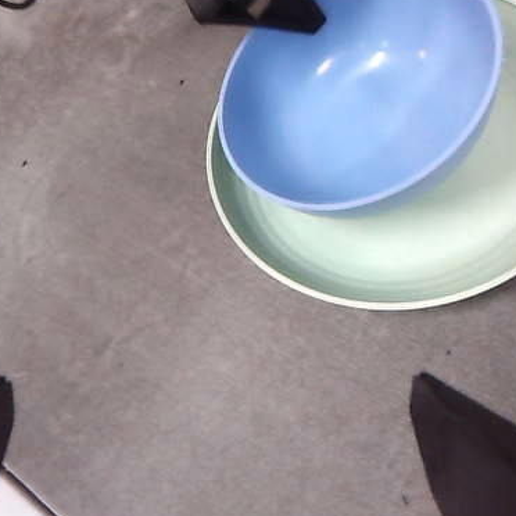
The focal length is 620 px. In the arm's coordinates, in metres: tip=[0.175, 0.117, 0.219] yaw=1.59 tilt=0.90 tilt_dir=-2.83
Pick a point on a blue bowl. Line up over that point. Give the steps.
Blue bowl: pixel (344, 114)
Spot straight below the gripper: (354, 498)
Gap right in the image: about 0.017 m
Gap up in the image: about 0.198 m
Image right, in the arm's axes = (cos(yaw), sin(yaw)) = (cos(1.59), sin(1.59)) = (-0.019, 1.000)
Image up, in the arm's axes = (-sin(yaw), cos(yaw)) = (-1.000, -0.019)
Move = gap right * image right + gap up * image up = 0.017 * (-0.019, 1.000) + 0.198 * (-1.000, -0.019) = (-0.198, 0.013) m
Target = tip + move = (0.175, 0.117) + (-0.198, 0.013) = (-0.023, 0.130) m
Distance to move = sqrt((-0.198)^2 + 0.013^2) = 0.198 m
Lined up already (within 0.02 m)? 0.198 >= 0.02, so no
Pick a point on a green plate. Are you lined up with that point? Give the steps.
Green plate: pixel (443, 247)
Spot straight below the gripper: (354, 498)
Gap right in the image: about 0.056 m
Gap up in the image: about 0.117 m
Image right, in the arm's axes = (cos(yaw), sin(yaw)) = (cos(1.59), sin(1.59)) = (-0.019, 1.000)
Image up, in the arm's axes = (-sin(yaw), cos(yaw)) = (-1.000, -0.019)
Move = gap right * image right + gap up * image up = 0.056 * (-0.019, 1.000) + 0.117 * (-1.000, -0.019) = (-0.118, 0.054) m
Target = tip + move = (0.175, 0.117) + (-0.118, 0.054) = (0.057, 0.171) m
Distance to move = sqrt((-0.118)^2 + 0.054^2) = 0.130 m
Lined up (within 0.02 m)? 0.130 >= 0.02, so no
